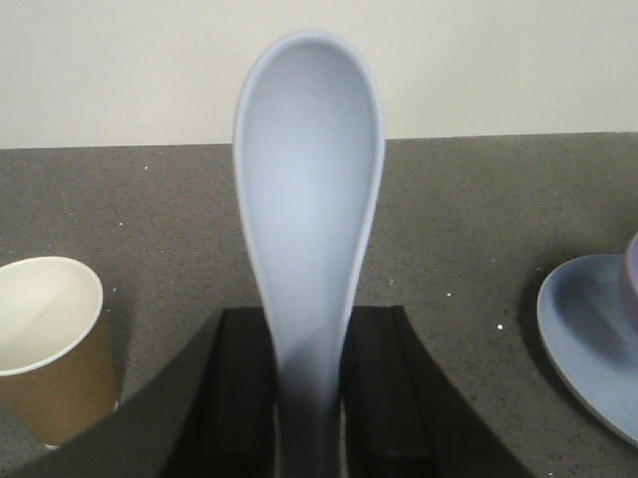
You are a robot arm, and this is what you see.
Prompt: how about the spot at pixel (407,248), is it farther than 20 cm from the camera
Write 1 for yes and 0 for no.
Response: 1

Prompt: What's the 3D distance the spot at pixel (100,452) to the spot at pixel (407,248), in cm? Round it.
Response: 50

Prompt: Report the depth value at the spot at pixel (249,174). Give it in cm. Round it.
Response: 11

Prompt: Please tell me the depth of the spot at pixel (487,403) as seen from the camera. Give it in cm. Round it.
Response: 41

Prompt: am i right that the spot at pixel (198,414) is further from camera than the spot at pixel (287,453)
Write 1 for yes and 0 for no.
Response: 0

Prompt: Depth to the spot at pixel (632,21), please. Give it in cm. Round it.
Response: 65

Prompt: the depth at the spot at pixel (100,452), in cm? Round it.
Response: 6

